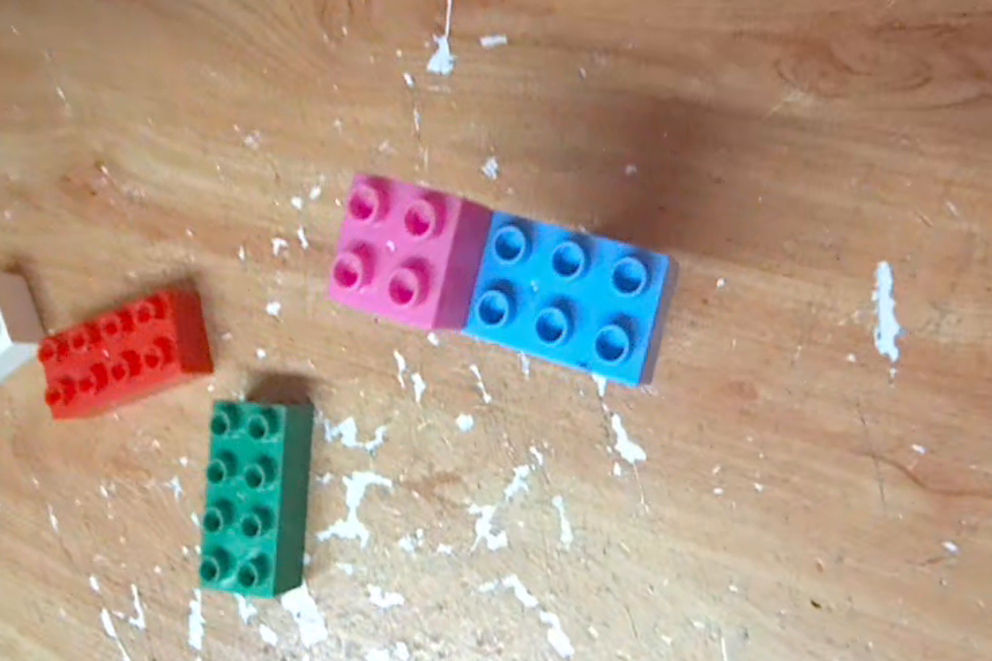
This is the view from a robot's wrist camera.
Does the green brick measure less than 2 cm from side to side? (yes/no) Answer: No.
